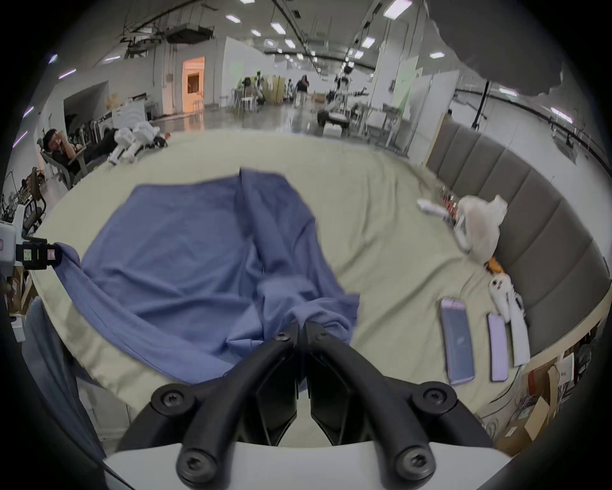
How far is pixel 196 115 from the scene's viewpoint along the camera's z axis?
12.877 ft

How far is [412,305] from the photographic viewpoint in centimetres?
26.3

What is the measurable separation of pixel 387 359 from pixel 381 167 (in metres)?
0.707

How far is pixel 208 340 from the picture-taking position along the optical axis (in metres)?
0.182

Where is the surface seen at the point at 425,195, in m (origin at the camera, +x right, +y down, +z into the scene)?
(0.443, -0.186, 0.565)

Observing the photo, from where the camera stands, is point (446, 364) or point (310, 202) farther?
point (310, 202)

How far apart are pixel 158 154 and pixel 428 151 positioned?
1.443 metres

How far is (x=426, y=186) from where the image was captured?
2.041ft

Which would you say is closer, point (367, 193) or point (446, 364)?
point (446, 364)

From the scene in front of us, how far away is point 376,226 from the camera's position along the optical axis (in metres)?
0.388

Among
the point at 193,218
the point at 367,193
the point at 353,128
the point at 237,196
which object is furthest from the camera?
the point at 353,128

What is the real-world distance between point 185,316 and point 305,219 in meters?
0.264

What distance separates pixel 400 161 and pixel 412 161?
235.4 centimetres

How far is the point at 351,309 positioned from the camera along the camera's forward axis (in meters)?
0.239

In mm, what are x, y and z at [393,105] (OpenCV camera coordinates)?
(1784, -2867, 2700)

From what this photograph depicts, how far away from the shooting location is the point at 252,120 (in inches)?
133.51

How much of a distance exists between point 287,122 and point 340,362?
4.405m

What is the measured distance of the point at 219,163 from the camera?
1.674 feet

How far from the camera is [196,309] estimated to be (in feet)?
0.672

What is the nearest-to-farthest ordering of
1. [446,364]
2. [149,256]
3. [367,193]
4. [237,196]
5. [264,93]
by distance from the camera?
[446,364] < [149,256] < [237,196] < [367,193] < [264,93]

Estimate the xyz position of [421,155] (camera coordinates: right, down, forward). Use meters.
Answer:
(1.755, -1.369, 2.190)

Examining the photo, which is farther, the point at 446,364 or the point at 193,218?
the point at 193,218

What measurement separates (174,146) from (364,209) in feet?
2.900
